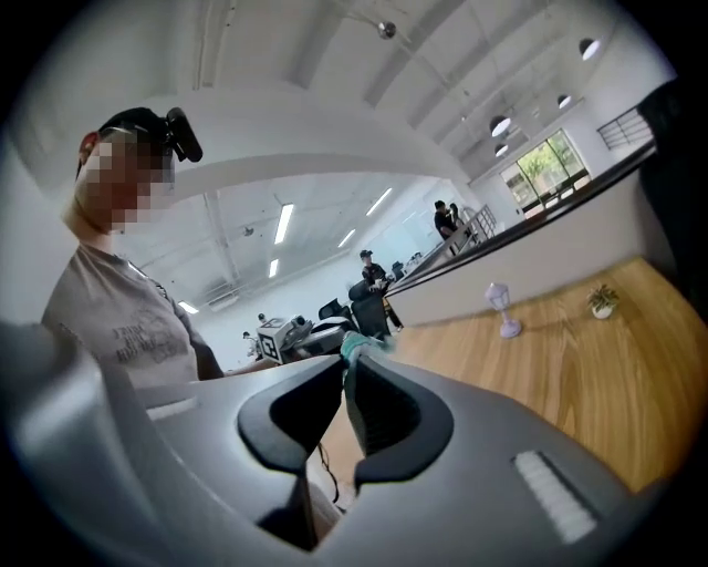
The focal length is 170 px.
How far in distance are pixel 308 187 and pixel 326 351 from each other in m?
4.074

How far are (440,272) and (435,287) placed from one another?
3.49 inches

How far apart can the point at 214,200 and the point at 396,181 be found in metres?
5.232

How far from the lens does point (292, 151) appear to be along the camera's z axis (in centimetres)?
99.7

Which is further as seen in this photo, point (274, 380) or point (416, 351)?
point (416, 351)

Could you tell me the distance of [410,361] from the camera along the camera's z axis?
26.49 inches

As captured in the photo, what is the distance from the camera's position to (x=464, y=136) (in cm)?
393.3

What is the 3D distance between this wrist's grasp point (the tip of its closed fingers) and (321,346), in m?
0.179

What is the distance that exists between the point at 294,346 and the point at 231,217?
3688 mm

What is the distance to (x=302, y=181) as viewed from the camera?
10.682 ft

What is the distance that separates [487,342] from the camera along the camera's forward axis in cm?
47.4

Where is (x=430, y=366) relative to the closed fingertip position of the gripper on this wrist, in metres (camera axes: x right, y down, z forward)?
(0.307, 0.292, 0.461)

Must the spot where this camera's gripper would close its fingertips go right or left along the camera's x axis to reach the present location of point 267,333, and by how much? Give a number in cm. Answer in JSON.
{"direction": "left", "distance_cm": 15.8}

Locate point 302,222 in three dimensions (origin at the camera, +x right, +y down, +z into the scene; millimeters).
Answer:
(-1496, -1618, 4683)

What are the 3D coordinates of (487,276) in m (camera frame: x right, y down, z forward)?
(0.569, -0.002, 0.598)

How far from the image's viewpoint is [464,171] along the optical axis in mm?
5119

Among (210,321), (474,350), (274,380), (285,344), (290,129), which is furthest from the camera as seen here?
(210,321)

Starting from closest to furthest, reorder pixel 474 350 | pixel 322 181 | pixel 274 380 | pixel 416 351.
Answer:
pixel 274 380 → pixel 474 350 → pixel 416 351 → pixel 322 181

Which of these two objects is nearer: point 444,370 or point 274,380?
point 274,380

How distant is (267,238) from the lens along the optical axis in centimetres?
429.4

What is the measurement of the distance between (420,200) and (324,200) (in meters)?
3.102

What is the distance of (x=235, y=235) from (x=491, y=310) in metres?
4.415

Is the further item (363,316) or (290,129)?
(363,316)

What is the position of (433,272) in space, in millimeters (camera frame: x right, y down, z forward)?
(423, -21, 835)

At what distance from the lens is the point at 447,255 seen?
1893mm

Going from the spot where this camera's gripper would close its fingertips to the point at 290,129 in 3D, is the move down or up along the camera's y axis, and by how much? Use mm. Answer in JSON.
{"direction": "up", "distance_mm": 1332}

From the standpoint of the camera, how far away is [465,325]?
0.662m
